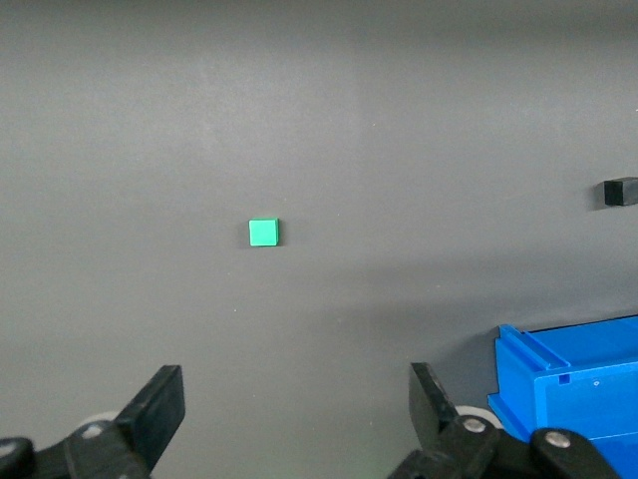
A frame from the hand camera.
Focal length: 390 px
* **distance the green cube at (262, 233) to point (351, 347):** 224 millimetres
* **the black cube at (619, 193) distance from viewpoint:** 551 millimetres
* **camera range to point (581, 34):** 529 millimetres
* **depth to point (351, 347):** 601 millimetres
* **the green cube at (262, 233) depth estimate:** 562 millimetres
